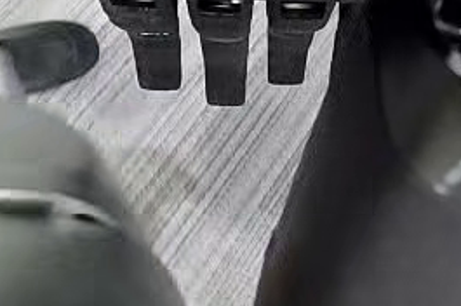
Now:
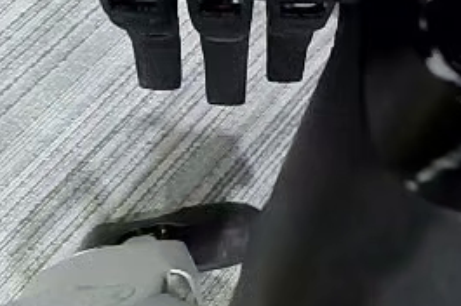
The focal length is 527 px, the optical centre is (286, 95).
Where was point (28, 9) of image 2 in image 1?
hidden
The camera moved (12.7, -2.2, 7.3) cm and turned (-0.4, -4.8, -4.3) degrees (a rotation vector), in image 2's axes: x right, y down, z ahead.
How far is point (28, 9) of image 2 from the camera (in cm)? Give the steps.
Match in image 1: hidden, so can't triangulate
Depth ≈ 55.9 cm
